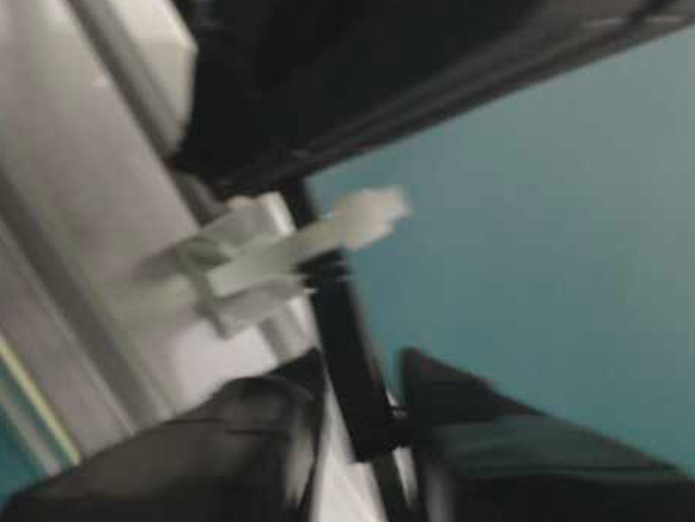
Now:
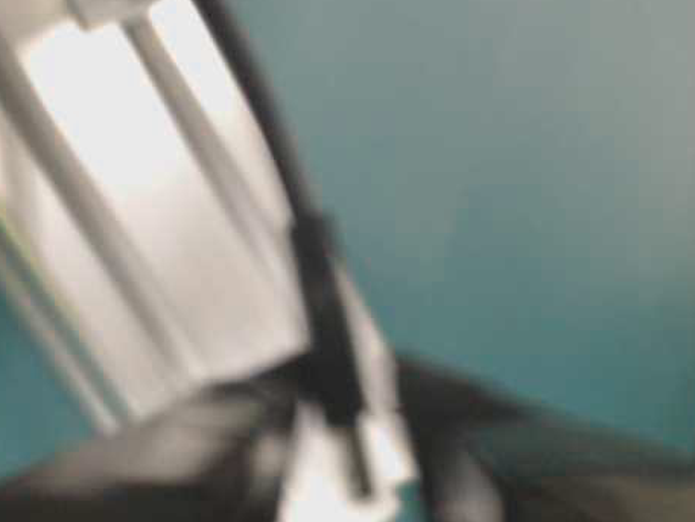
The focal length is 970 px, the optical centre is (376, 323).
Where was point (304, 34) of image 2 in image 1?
[434, 271]
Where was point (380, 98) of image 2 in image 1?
[513, 328]
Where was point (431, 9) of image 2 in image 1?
[561, 226]
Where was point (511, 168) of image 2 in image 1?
[649, 383]
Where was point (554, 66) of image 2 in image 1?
[689, 267]
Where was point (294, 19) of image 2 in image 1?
[423, 257]
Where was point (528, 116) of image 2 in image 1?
[664, 325]
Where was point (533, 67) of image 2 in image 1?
[667, 272]
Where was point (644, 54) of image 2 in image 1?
out of view
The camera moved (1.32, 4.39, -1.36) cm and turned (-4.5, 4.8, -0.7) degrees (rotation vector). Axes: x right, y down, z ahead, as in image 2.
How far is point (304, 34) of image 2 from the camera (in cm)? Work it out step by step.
Same point in image 1: (434, 271)
Lens distortion: small
Without the rotation = (434, 271) rotated by (4.5, -4.8, 0.7) degrees = (354, 194)
Shift in y = 194 - 34 = 160 px
Pixels from centre = 194 - 323 = -129 px
Depth = (focal length · move down - pixels from centre · move ahead) / shift = (970 · 4.39 - (-129) · (-1.36)) / 160 = (4258.3 - 175.44) / 160 = 4082.86 / 160 = 25.5 cm
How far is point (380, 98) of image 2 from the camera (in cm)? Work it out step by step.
Same point in image 1: (513, 328)
Lens distortion: small
Without the rotation = (513, 328) rotated by (4.5, -4.8, 0.7) degrees = (431, 253)
Shift in y = 253 - 98 = 155 px
Pixels from centre = 253 - 323 = -70 px
Depth = (focal length · move down - pixels from centre · move ahead) / shift = (970 · 4.39 - (-70) · (-1.36)) / 155 = (4258.3 - 95.2) / 155 = 4163.1 / 155 = 26.9 cm
